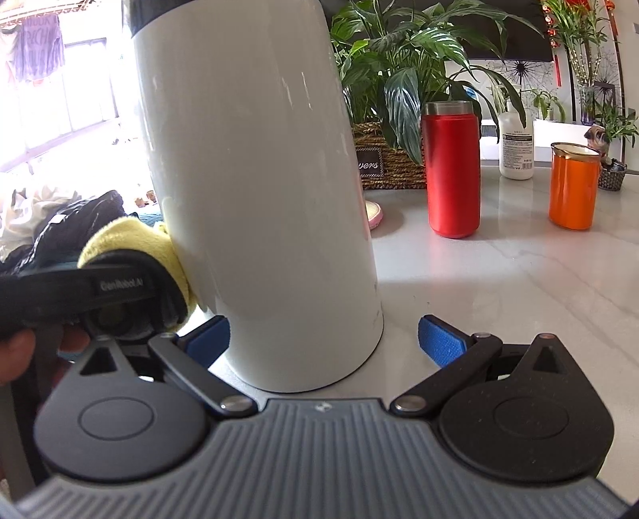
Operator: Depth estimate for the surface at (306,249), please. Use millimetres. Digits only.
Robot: 135
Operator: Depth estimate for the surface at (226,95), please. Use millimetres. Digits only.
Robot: 98
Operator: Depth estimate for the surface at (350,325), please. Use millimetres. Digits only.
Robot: 181
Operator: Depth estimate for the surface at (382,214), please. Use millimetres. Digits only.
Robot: 414
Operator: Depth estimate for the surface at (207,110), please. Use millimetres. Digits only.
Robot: 100
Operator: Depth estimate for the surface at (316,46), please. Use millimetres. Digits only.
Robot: 110
